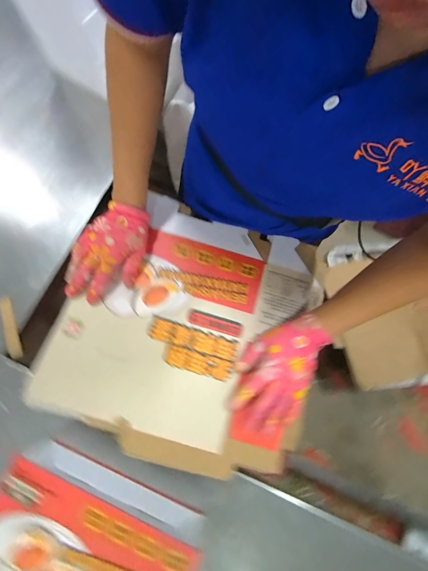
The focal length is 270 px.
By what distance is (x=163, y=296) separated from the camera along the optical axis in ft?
1.398

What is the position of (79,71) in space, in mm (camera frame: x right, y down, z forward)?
(-311, -494, 623)

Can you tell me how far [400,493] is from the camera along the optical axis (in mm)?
1102

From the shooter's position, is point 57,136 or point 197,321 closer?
point 197,321

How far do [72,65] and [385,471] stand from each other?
175.1 centimetres

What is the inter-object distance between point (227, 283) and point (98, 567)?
40.8 centimetres

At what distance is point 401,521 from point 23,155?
5.597 ft

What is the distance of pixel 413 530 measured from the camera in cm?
102.2

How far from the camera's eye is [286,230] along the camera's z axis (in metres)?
0.442

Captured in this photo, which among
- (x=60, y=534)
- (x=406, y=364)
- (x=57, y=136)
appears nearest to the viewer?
(x=60, y=534)

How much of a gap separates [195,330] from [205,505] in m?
0.272

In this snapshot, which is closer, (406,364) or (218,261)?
(218,261)

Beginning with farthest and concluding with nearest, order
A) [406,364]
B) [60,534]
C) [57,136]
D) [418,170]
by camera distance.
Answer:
1. [406,364]
2. [57,136]
3. [60,534]
4. [418,170]

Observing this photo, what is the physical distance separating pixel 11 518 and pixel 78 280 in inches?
12.53

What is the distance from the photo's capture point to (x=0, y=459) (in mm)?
454

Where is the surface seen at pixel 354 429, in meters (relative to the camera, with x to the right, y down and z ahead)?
(0.625, 0.642, 1.204)

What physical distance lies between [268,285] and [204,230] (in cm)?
14.5

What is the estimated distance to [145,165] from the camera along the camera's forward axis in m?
0.404

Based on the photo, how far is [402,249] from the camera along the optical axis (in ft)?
1.234

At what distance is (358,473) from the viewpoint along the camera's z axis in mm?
1094

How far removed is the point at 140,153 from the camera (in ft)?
1.295

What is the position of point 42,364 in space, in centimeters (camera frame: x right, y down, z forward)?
(-24.2, 11.2, 38.0)
